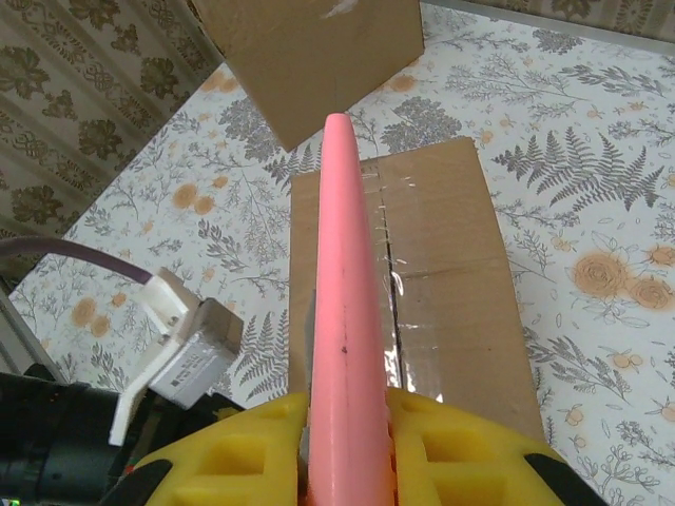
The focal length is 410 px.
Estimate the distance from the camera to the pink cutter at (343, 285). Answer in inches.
approximately 3.1 inches
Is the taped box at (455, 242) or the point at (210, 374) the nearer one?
the point at (210, 374)
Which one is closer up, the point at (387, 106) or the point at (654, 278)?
the point at (654, 278)
